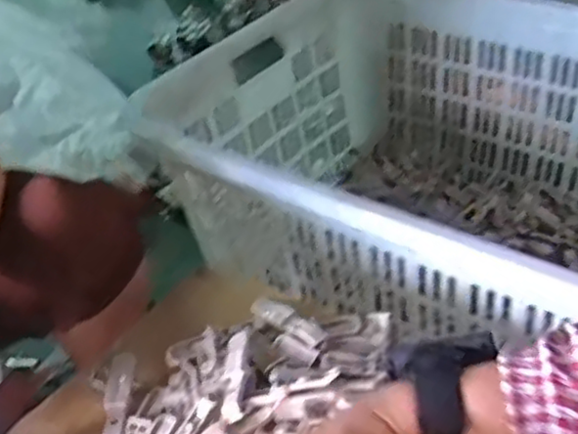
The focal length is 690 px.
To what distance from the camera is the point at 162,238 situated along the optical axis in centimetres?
146.3

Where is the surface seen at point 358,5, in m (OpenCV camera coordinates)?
(0.125, -0.360, 1.217)

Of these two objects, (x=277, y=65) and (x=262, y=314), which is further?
(x=277, y=65)

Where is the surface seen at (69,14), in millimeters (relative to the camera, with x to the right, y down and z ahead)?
(-679, -632, 2346)

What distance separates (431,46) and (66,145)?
0.76 metres

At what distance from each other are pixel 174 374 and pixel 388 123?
2.585 ft

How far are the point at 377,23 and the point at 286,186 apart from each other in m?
0.57

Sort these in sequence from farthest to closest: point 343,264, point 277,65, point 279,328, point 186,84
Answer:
point 277,65
point 186,84
point 343,264
point 279,328

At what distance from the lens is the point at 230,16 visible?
1.89 meters

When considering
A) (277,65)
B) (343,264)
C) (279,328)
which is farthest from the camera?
(277,65)

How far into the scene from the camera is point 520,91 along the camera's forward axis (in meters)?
1.12

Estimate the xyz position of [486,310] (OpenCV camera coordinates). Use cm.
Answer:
(21.9, 10.4, 73.7)

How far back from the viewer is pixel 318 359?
2.110 feet

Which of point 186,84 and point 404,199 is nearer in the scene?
point 186,84

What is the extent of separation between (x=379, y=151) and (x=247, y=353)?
77.4 centimetres

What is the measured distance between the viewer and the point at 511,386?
34.2 centimetres

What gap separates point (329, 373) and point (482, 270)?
0.19 m

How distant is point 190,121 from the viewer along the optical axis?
107.0 cm

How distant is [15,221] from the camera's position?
0.73 metres

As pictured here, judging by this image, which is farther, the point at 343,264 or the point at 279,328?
the point at 343,264

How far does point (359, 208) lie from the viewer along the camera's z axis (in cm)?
72.4

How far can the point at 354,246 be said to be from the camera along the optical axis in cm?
82.2

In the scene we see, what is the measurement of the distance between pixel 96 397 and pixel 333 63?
0.77 m
